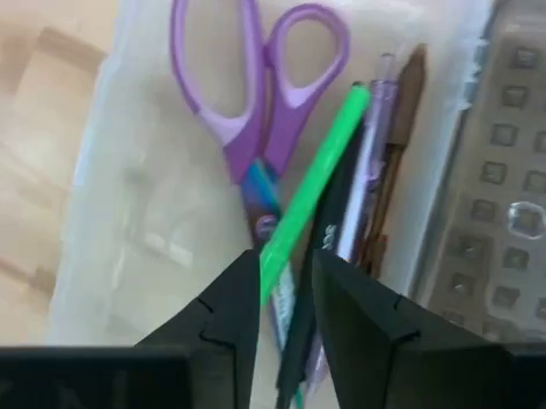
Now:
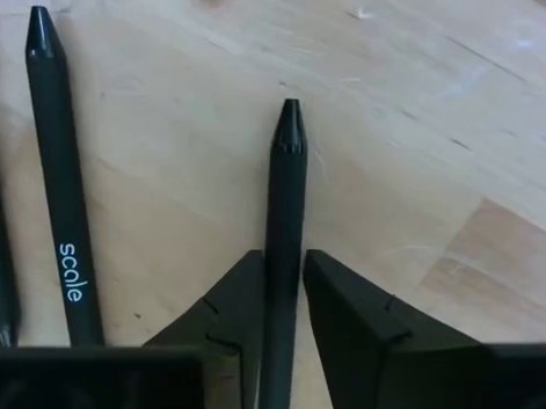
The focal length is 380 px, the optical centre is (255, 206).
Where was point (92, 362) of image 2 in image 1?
on the gripper
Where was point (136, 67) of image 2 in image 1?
out of view
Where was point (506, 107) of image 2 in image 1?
out of view
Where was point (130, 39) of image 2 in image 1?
out of view
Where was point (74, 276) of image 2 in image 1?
out of view
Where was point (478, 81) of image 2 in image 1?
out of view
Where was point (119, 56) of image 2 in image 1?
out of view
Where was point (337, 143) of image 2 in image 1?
out of view
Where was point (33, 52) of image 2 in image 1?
out of view
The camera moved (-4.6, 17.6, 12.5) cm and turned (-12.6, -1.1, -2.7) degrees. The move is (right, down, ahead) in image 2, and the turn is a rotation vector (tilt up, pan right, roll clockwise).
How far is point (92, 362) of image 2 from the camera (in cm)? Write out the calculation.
In image 1: it moves with the camera, so can't triangulate
Depth by eye ≈ 3.4 cm
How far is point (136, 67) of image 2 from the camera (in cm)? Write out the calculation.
In image 1: out of view, so can't triangulate
Depth by eye ≈ 10.3 cm
